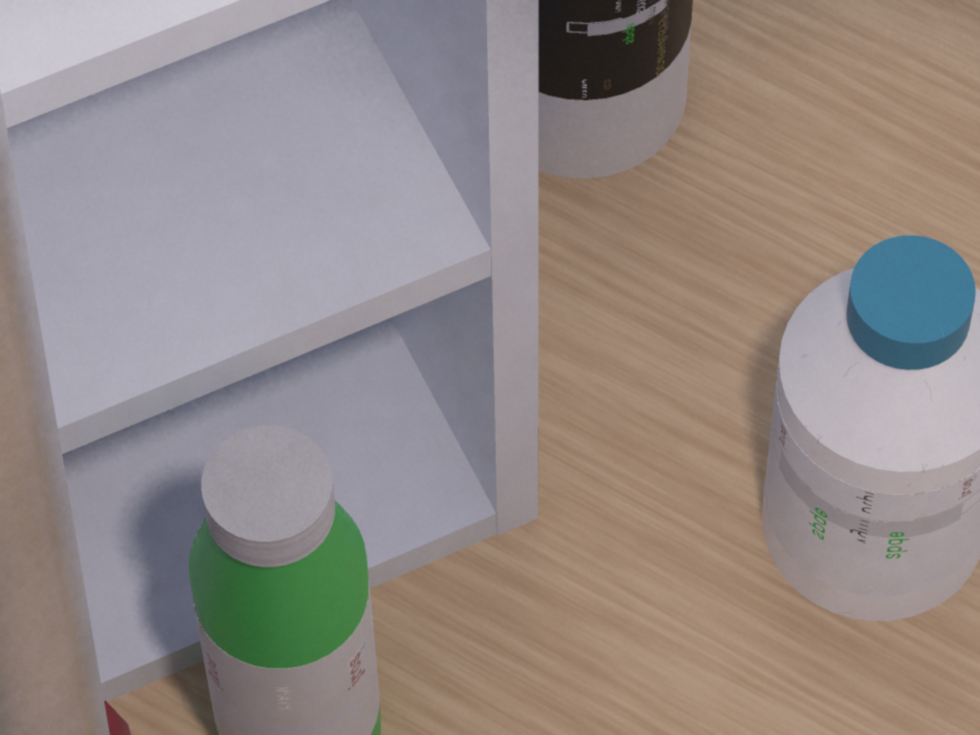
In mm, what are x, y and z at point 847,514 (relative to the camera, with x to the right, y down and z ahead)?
(89, 37, 951)

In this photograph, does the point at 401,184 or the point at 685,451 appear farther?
the point at 685,451

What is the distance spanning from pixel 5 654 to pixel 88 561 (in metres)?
0.370

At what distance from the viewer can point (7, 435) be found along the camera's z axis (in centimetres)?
57.6

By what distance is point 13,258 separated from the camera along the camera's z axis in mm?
549

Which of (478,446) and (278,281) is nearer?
(278,281)

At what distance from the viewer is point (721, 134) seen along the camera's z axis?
107.4 centimetres

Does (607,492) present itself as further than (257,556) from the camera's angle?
Yes

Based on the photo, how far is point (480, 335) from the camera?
0.932 m

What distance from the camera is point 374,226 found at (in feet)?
2.913

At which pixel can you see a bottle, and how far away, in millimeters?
[879, 435], 922 millimeters

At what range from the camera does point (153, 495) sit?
100.6cm

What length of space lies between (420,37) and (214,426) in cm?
18.4

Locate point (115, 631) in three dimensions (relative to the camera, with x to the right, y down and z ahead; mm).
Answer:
(-97, 68, 987)

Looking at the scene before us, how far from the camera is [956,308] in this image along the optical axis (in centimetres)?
90.5

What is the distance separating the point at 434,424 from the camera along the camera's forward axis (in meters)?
1.015

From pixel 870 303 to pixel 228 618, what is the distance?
0.170 meters

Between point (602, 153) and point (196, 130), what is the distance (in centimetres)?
18.5
